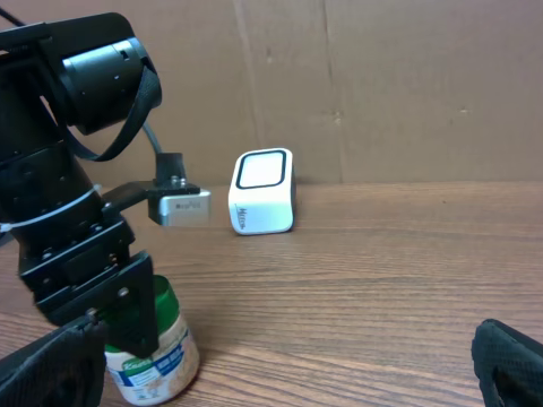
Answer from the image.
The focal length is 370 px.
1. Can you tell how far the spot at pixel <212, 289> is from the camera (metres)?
Depth: 0.432 m.
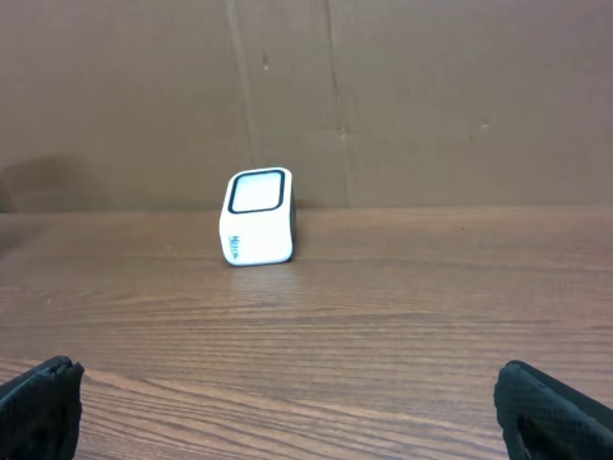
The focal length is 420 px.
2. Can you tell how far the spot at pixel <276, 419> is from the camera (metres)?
Depth: 0.310 m.
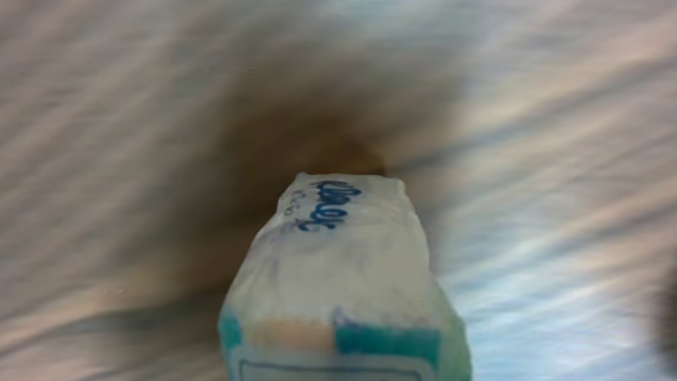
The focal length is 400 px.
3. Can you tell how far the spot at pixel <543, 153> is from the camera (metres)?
Depth: 0.085 m.
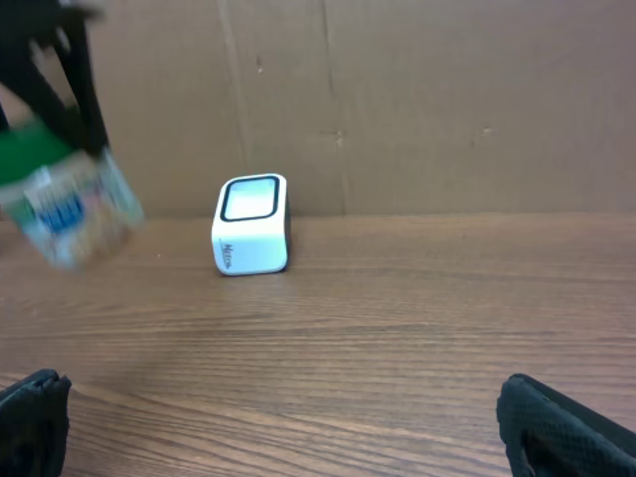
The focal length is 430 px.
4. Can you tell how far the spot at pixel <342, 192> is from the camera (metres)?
Depth: 0.645 m.
